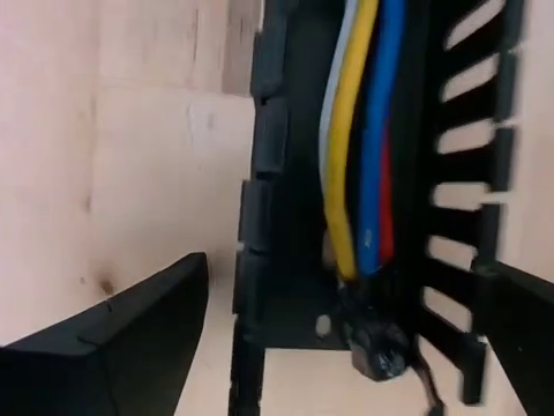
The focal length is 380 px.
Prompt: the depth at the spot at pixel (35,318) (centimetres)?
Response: about 11.5 centimetres

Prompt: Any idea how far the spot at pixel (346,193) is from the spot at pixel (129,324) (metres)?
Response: about 0.062 metres

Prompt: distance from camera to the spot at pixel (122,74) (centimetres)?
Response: about 11.3 centimetres

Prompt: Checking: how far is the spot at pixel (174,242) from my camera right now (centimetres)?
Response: about 11.5 centimetres

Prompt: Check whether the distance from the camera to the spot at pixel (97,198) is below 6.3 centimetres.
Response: nope

